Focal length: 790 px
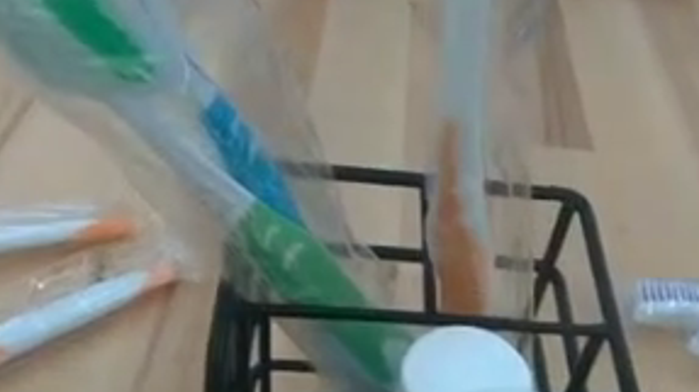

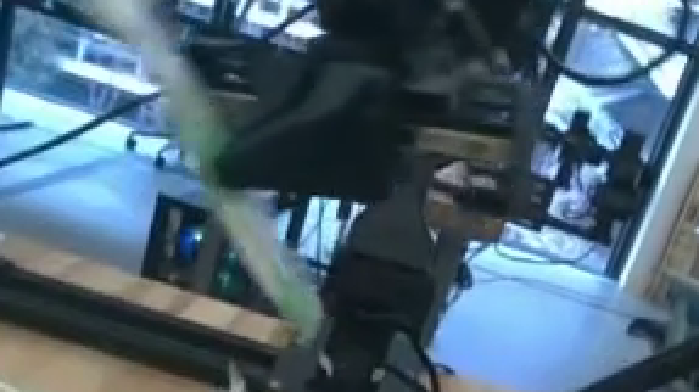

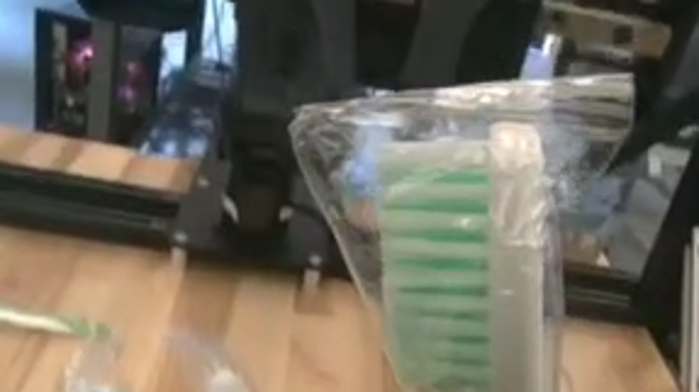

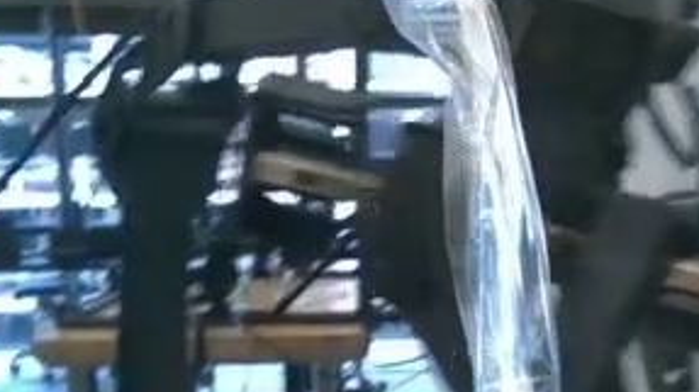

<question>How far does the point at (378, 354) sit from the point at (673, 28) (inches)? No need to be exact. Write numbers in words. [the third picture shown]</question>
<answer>Fifteen inches</answer>
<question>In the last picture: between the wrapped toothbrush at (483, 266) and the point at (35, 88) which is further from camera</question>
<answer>The point at (35, 88)</answer>
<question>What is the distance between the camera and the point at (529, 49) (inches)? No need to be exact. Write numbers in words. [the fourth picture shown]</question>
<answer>Ten inches</answer>
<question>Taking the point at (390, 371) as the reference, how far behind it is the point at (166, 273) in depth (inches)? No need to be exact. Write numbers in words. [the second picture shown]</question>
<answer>Seventy-five inches</answer>
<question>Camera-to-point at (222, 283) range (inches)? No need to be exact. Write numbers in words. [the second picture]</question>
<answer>Eighty-eight inches</answer>
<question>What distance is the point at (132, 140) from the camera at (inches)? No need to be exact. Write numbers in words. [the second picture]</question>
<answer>One hundred ninety-nine inches</answer>
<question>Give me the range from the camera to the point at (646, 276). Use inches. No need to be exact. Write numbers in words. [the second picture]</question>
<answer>One hundred seventy inches</answer>
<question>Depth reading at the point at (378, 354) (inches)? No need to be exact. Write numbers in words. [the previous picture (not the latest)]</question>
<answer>Twenty-three inches</answer>
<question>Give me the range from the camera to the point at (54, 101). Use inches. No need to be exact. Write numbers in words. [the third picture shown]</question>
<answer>Ninety-eight inches</answer>
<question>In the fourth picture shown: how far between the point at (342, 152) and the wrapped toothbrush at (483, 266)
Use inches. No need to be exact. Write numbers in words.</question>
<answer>Six inches</answer>
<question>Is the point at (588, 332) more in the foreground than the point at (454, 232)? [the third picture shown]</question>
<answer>Nope</answer>
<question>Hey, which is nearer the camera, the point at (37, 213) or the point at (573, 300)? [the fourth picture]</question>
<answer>The point at (573, 300)</answer>
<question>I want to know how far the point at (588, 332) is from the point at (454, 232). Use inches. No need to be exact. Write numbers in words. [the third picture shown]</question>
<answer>Twenty-five inches</answer>
